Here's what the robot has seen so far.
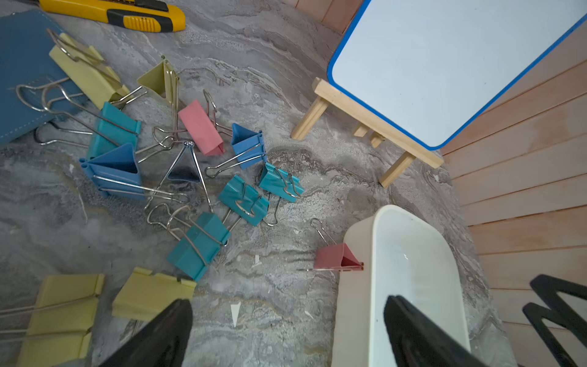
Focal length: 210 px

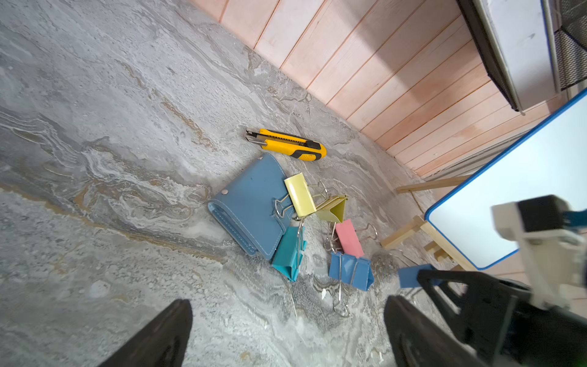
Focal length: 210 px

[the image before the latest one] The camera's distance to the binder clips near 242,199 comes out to 20.9 cm.
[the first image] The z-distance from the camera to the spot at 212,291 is 19.1 cm.
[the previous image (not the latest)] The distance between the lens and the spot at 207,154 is 20.8 cm.
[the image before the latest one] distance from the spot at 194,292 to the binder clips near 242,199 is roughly 8.8 cm
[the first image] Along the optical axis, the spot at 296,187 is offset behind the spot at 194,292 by 5.6 cm.
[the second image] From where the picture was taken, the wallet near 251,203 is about 21.1 cm away.
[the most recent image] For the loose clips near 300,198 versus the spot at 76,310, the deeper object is the loose clips near 300,198.
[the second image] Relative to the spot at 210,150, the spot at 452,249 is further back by 11.4 cm.
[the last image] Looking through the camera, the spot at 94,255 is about 14.2 cm away.
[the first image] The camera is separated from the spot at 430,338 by 6.7 cm.
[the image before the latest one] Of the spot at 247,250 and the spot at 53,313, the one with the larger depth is the spot at 247,250.
